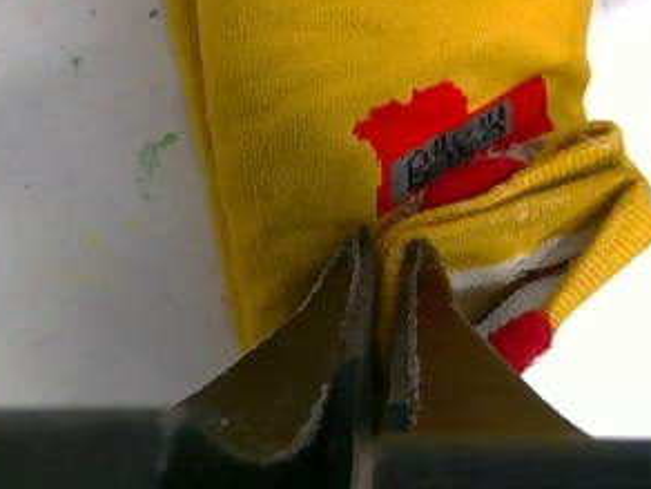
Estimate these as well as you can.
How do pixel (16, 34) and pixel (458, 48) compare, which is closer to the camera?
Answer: Pixel (16, 34)
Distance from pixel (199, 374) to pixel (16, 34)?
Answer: 6.2 centimetres
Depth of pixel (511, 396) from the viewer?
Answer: 8.3 centimetres
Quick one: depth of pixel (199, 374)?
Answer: 15.1 centimetres
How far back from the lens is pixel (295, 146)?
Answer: 13.5 centimetres
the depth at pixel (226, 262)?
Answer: 14.7 centimetres
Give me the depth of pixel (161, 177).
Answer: 13.6 centimetres
